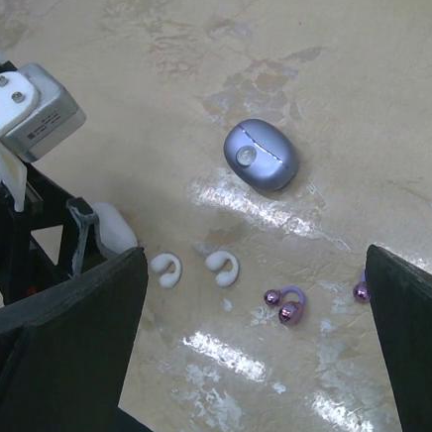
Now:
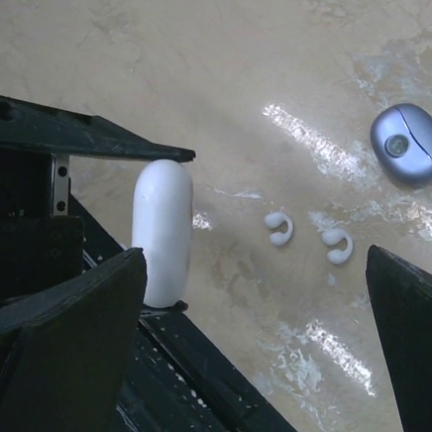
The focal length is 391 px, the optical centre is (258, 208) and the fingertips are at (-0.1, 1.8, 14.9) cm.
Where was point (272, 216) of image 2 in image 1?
[158, 260]
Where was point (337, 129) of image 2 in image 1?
[202, 162]
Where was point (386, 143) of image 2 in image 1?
[237, 157]
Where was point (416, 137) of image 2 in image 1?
[260, 143]
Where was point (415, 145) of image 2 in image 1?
[261, 150]
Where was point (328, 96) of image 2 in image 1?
[188, 137]
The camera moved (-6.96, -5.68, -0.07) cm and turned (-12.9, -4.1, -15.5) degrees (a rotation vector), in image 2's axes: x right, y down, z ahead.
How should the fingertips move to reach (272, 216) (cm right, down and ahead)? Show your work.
In image 1: (158, 260)
Lens distortion: small
With the camera's turn undone = (158, 260) rotated by (12.9, 4.1, 15.5) degrees = (189, 148)
Disparity in x = 189 - 272 = -83 px
Pixels from centre = 189 - 258 = -69 px
Depth = (focal length * move right - pixels from centre * move ahead) / disparity = (391 * (-6.96) - (-69) * (-0.07)) / (-83) = (-2721.36 - 4.83) / (-83) = -2726.19 / (-83) = 32.8 cm
Right of the camera = (x - centre x) * depth / focal length = (272 - 258) * 32.8 / 391 = 1.2 cm
Down from the camera = (y - centre y) * depth / focal length = (216 - 208) * 32.8 / 391 = 0.7 cm
Offset = (right, down, depth) - fingertips = (1.2, 0.7, 32.8) - (-0.1, 1.8, 14.9) = (1.3, -1.1, 17.9) cm
Between the fingers? no
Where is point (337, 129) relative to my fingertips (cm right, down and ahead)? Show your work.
In image 1: (202, 162)
Lens distortion: small
With the camera's turn undone = (202, 162) rotated by (12.9, 4.1, 15.5) degrees = (255, 60)
Disparity in x = 255 - 337 = -82 px
Pixels from centre = 255 - 258 = -3 px
Depth = (focal length * move right - pixels from centre * move ahead) / disparity = (391 * (-6.96) - (-3) * (-0.07)) / (-82) = (-2721.36 - 0.21) / (-82) = -2721.57 / (-82) = 33.2 cm
Right of the camera = (x - centre x) * depth / focal length = (337 - 258) * 33.2 / 391 = 6.7 cm
Down from the camera = (y - centre y) * depth / focal length = (129 - 208) * 33.2 / 391 = -6.7 cm
Offset = (right, down, depth) - fingertips = (6.7, -6.7, 33.2) - (-0.1, 1.8, 14.9) = (6.8, -8.5, 18.3) cm
Between the fingers? no
